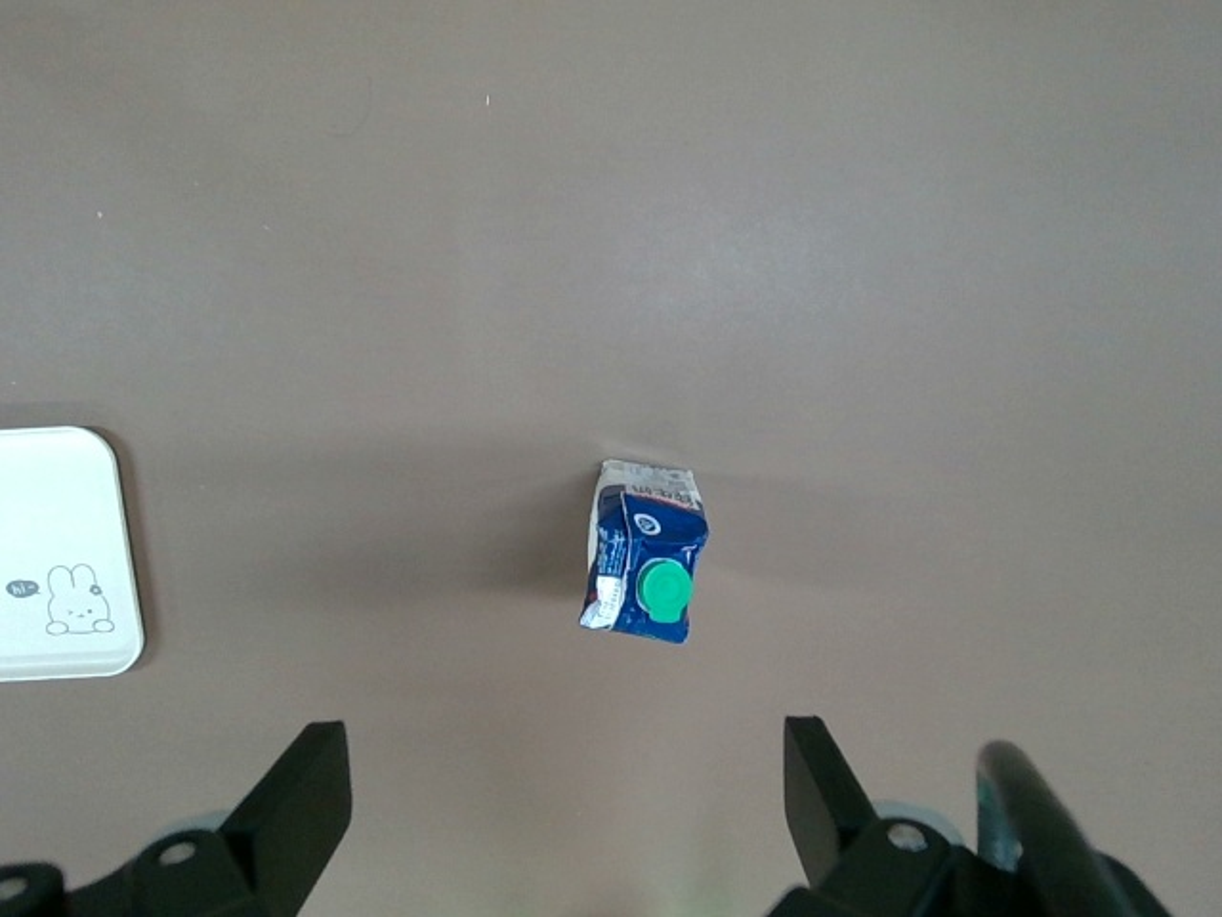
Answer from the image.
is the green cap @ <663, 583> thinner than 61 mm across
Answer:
yes
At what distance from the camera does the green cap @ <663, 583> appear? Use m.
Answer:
Roughly 0.426 m.
